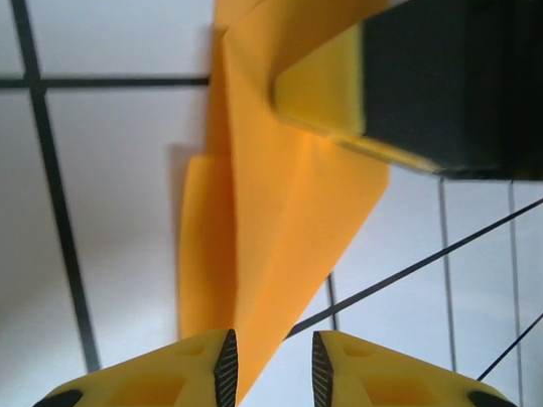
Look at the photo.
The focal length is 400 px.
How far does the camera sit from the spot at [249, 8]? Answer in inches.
It's roughly 5.7 in from the lens.

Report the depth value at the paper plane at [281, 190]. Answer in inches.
Depth: 6.1 in.

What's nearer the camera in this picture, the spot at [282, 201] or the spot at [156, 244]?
The spot at [156, 244] is closest.

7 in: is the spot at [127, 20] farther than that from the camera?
No

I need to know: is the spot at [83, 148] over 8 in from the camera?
No

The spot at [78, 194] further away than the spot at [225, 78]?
No

